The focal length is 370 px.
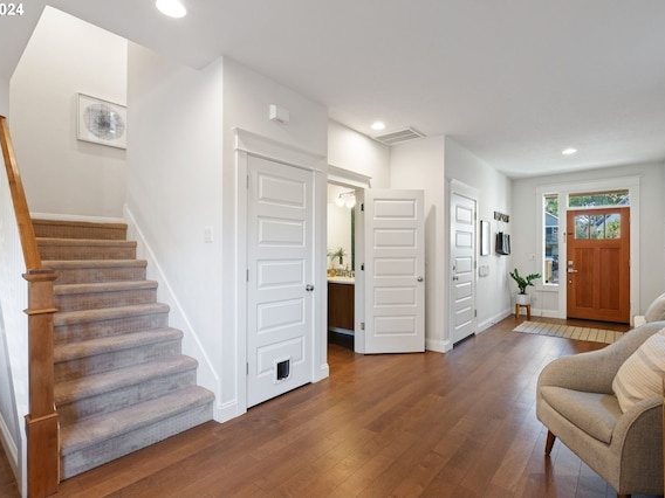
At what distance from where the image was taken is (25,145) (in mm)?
4054

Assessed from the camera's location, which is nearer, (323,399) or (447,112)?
(323,399)

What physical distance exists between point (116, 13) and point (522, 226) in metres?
6.92

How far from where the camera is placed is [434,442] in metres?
2.39

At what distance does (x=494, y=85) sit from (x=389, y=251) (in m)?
2.08

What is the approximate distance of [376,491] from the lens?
1.92m

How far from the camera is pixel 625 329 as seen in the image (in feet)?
18.7

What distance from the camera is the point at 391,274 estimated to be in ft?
14.6

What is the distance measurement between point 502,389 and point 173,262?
3.13 m

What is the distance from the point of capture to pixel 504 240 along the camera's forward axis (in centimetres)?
640

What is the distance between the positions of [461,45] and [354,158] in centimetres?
195

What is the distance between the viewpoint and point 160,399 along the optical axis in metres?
2.64

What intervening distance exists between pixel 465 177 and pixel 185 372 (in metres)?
4.25

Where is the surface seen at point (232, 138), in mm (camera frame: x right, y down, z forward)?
(-752, -835, 2795)

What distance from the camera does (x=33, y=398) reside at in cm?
190

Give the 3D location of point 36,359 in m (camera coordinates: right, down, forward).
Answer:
(-1.50, 0.56, 1.92)

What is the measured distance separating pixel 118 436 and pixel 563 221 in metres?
7.09

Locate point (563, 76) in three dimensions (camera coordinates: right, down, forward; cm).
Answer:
(188, -140, 291)

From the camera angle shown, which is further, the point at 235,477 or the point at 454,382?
the point at 454,382

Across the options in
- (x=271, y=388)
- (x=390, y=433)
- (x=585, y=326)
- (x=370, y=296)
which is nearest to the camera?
(x=390, y=433)

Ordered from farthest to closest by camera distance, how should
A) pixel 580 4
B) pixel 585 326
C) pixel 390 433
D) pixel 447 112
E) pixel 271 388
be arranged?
pixel 585 326 → pixel 447 112 → pixel 271 388 → pixel 390 433 → pixel 580 4

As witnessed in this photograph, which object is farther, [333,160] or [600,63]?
[333,160]

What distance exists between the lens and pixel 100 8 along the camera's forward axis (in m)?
2.20
